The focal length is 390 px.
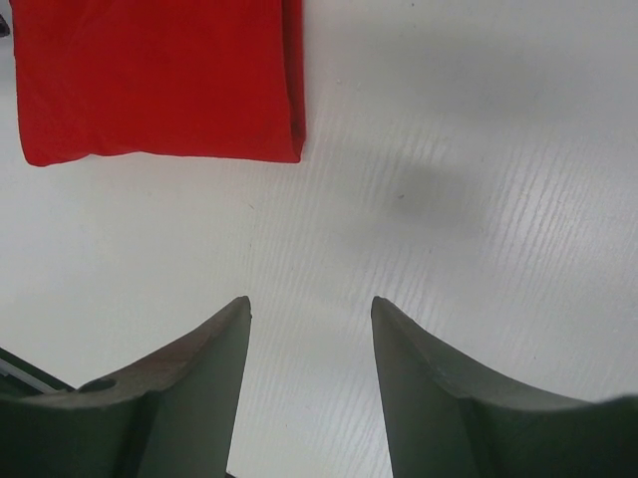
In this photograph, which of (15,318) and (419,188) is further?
(15,318)

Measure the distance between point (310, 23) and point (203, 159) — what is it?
0.360 feet

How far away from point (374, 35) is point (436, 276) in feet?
0.44

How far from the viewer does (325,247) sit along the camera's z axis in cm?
23.2

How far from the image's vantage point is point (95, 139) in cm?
26.6

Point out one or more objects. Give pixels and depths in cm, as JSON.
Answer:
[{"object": "red t-shirt", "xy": [159, 80], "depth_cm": 23.1}]

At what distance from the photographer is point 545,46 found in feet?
0.58

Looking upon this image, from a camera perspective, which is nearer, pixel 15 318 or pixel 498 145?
pixel 498 145

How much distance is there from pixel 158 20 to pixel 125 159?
0.11 meters

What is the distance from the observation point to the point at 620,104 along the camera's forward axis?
167 mm

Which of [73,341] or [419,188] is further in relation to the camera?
[73,341]

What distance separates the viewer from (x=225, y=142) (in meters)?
0.24

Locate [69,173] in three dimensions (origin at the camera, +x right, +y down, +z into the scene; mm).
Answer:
(-203, -62, 313)

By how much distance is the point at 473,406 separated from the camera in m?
0.06

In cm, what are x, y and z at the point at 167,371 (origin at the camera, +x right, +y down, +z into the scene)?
(-3.0, 2.5, 7.7)

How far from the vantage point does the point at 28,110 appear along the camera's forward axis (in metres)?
0.27

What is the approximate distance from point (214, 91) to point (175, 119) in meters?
0.03

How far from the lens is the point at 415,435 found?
0.295 feet
